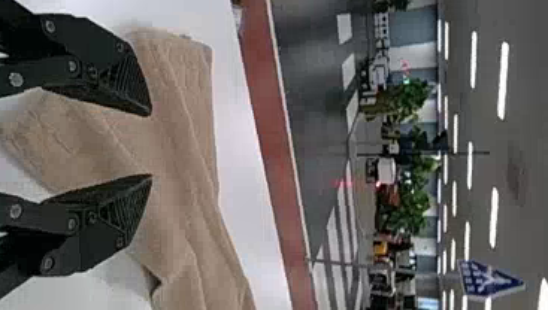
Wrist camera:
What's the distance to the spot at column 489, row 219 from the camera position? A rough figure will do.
about 6.7 m

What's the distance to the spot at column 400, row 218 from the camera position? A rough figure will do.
about 10.1 m

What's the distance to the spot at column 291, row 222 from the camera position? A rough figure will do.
about 3.4 m

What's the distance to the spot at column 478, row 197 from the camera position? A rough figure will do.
about 7.4 m

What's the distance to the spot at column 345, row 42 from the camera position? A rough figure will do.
about 6.9 m

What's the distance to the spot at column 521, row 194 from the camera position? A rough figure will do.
about 4.9 m

